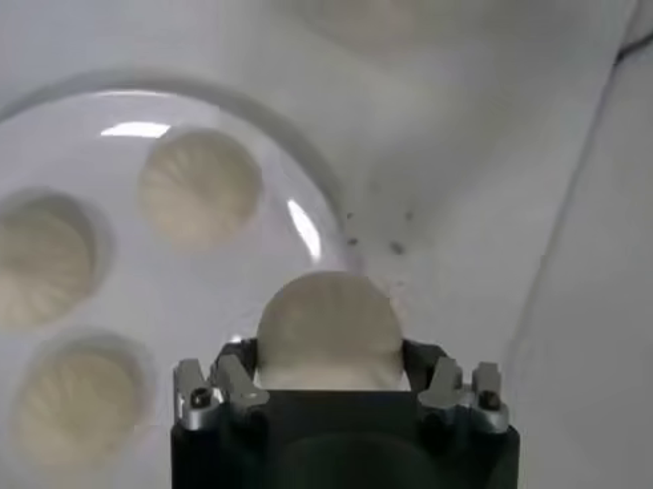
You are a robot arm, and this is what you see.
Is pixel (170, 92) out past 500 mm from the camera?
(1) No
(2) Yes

(1) No

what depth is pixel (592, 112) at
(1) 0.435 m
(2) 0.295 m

(1) 0.435 m

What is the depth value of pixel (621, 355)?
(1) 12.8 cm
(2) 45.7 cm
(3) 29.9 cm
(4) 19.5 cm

(2) 45.7 cm

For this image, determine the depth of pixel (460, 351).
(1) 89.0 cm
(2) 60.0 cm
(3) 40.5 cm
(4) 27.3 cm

(3) 40.5 cm

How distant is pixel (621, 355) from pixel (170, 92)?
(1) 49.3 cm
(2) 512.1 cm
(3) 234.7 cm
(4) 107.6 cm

(1) 49.3 cm

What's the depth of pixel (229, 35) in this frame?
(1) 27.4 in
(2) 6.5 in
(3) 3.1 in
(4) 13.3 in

(4) 13.3 in

